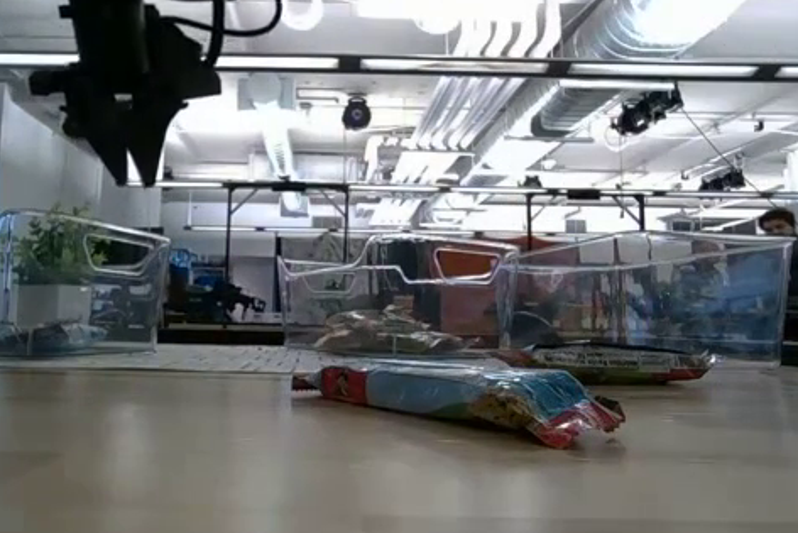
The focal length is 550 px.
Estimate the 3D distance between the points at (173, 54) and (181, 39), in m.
0.017
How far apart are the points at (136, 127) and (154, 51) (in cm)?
7.1
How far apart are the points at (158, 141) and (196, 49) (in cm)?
9.6
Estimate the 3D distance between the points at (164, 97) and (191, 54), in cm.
11.5
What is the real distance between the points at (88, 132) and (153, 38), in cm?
9.8
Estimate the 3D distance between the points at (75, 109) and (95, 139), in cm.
2.9
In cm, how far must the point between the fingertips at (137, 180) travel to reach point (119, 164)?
2.2
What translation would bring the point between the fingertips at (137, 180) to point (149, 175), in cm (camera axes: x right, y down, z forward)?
1.6, -0.2, -1.7
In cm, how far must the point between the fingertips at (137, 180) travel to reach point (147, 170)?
2.7
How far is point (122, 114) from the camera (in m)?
0.434
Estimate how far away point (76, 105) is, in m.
0.461
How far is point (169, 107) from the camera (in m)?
0.447
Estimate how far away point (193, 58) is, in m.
0.495
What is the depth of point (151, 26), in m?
0.454
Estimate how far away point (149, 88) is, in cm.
40.4
